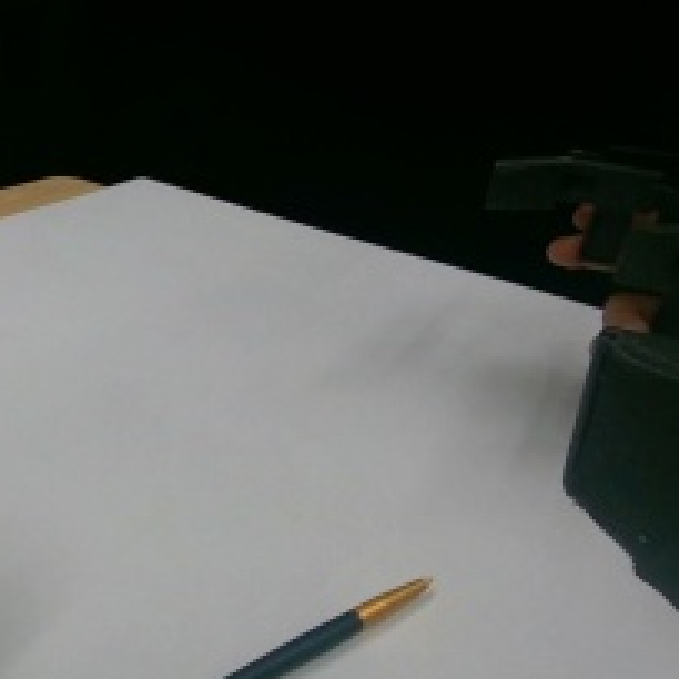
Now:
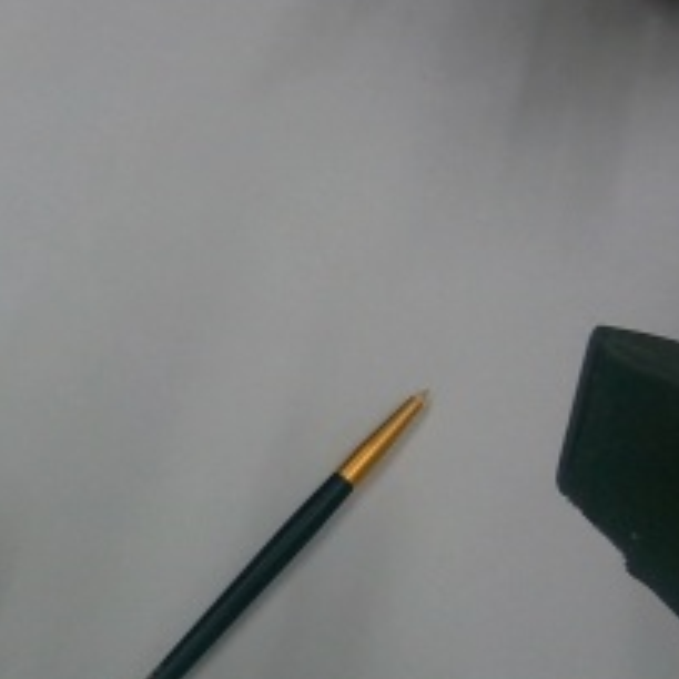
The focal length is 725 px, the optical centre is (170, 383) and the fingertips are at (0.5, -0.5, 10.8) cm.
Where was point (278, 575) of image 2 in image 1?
[291, 672]
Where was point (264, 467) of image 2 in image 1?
[291, 596]
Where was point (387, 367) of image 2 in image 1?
[400, 559]
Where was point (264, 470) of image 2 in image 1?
[290, 598]
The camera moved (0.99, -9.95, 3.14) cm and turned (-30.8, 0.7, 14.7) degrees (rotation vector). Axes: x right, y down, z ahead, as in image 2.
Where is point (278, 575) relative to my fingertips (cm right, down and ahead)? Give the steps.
Match in image 1: (291, 672)
Lens distortion: small
Corrected for the turn = (291, 672) rotated by (30.8, -0.7, -14.7) degrees = (293, 234)
Parallax in y = 234 - 575 = -341 px
Pixels from centre = 234 - 383 = -149 px
Depth = (focal length * move down - pixels from centre * move ahead) / parallax = (725 * (-9.95) - (-149) * 3.14) / (-341) = (-7213.75 - (-467.86)) / (-341) = -6745.89 / (-341) = 19.8 cm
Right of the camera = (x - centre x) * depth / focal length = (278 - 170) * 19.8 / 725 = 2.9 cm
Down from the camera = (y - centre y) * depth / focal length = (575 - 383) * 19.8 / 725 = 5.2 cm
From the fingertips = (right, down, depth) - fingertips = (2.9, 5.2, 19.8) - (0.5, -0.5, 10.8) = (2.4, 5.7, 9.0) cm
Between the fingers? no
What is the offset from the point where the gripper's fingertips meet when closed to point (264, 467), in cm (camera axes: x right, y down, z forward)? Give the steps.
Match in image 1: (291, 596)
Lens distortion: small
Corrected for the turn = (291, 596) rotated by (30.8, -0.7, -14.7) degrees = (281, 164)
Parallax in y = 164 - 467 = -303 px
Pixels from centre = 164 - 383 = -219 px
Depth = (focal length * move down - pixels from centre * move ahead) / parallax = (725 * (-9.95) - (-219) * 3.14) / (-303) = (-7213.75 - (-687.66)) / (-303) = -6526.09 / (-303) = 21.5 cm
Right of the camera = (x - centre x) * depth / focal length = (264 - 170) * 21.5 / 725 = 2.8 cm
Down from the camera = (y - centre y) * depth / focal length = (467 - 383) * 21.5 / 725 = 2.5 cm
From the fingertips = (right, down, depth) - fingertips = (2.8, 2.5, 21.5) - (0.5, -0.5, 10.8) = (2.3, 3.0, 10.7) cm
Between the fingers? no
